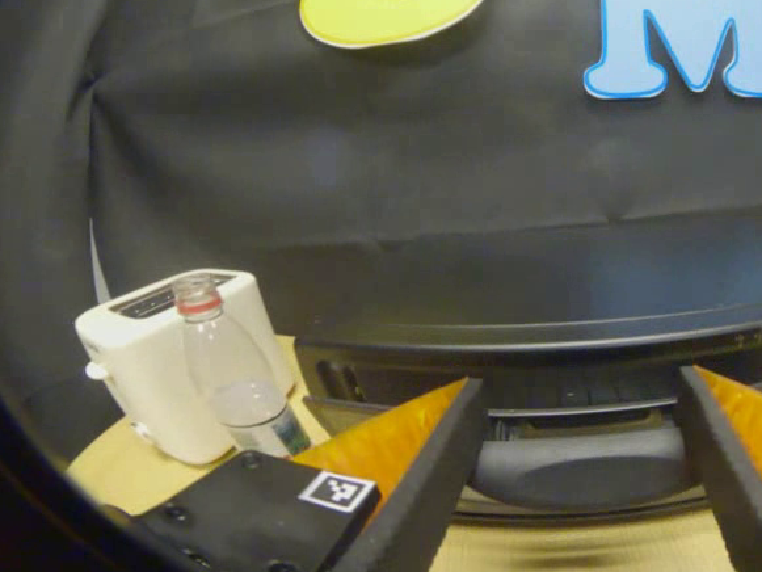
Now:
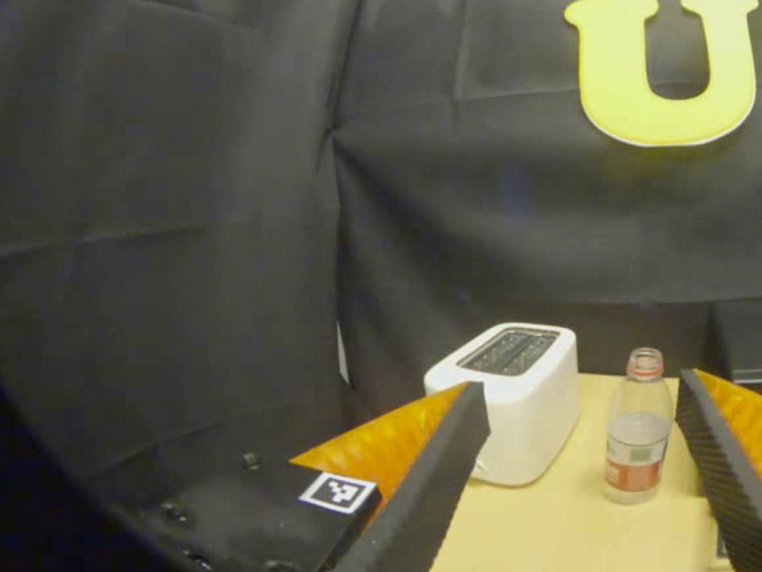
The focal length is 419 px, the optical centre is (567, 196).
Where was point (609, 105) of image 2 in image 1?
[325, 9]
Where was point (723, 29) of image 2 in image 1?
out of view
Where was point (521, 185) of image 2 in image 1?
[232, 113]
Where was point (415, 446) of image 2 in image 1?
on the gripper
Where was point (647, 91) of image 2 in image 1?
out of view
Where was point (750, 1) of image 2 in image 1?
out of view
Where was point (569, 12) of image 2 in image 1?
out of view
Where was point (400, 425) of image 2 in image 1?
on the gripper
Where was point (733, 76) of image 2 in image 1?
out of view
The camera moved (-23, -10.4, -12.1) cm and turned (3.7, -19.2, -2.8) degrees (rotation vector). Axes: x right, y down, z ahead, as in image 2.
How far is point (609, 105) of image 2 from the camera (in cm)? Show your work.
Same point in image 1: (325, 9)
Lens distortion: too large to triangulate
Estimated depth ≈ 70.8 cm
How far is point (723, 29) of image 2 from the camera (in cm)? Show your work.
Same point in image 1: out of view, so can't triangulate
Estimated depth ≈ 66.7 cm
